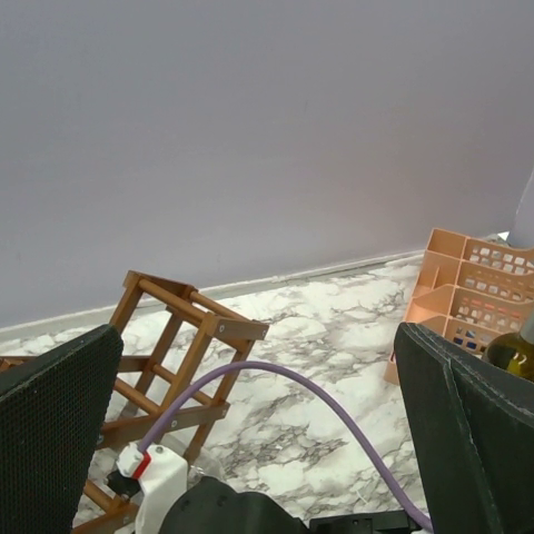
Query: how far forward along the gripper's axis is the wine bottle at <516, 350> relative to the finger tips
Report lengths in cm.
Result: 18
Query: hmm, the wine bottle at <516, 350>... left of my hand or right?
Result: right
